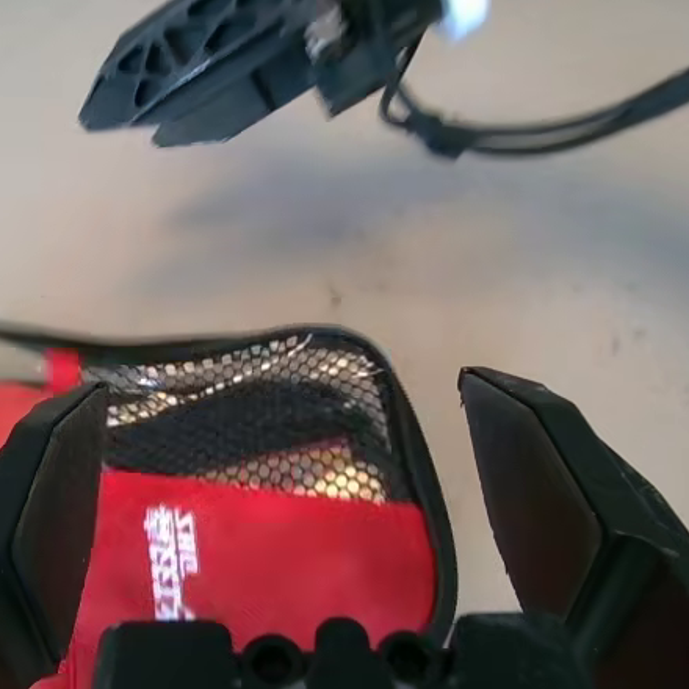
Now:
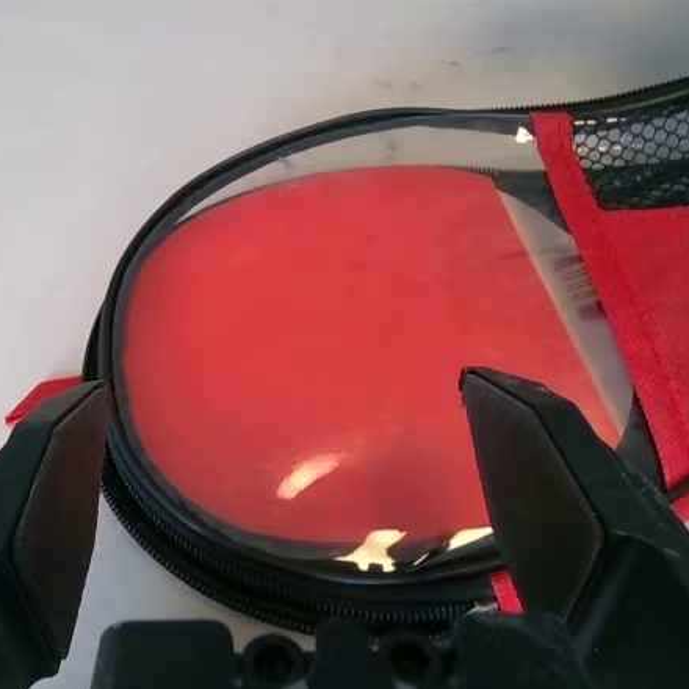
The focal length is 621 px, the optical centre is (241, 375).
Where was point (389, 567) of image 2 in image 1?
out of view
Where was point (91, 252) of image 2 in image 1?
hidden
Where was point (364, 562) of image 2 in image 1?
out of view
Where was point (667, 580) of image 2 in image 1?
on the gripper
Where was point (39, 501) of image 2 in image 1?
on the gripper
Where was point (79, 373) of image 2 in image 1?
hidden
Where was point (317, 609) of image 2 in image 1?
out of view
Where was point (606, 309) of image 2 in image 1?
hidden
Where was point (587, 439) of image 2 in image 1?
on the gripper
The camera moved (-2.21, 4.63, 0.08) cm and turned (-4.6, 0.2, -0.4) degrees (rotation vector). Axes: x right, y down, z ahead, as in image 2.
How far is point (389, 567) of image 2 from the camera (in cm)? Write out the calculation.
In image 1: out of view, so can't triangulate
Depth ≈ 15.6 cm
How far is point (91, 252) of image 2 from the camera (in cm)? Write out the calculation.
In image 1: hidden, so can't triangulate
Depth ≈ 25.4 cm
